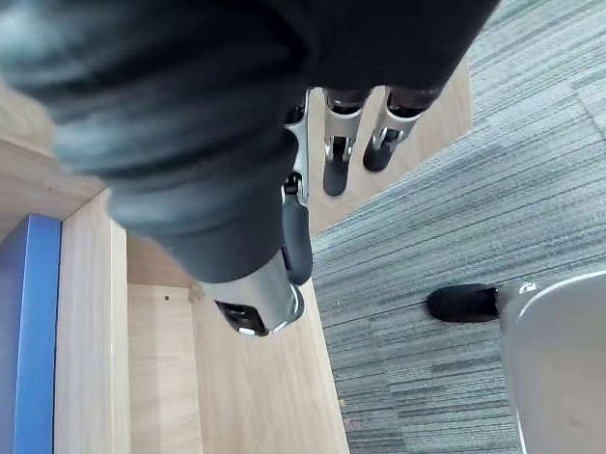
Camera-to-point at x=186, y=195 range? The depth is 0.063 m.
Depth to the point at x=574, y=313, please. About 0.210 m.
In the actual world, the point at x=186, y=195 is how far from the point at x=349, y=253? 0.649 m or so.
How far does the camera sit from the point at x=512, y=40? Around 0.621 m.
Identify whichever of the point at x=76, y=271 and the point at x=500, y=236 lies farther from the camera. Probably the point at x=500, y=236.
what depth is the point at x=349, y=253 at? The point at x=349, y=253 sits about 0.694 m away.
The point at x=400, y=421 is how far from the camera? Close to 0.554 m.
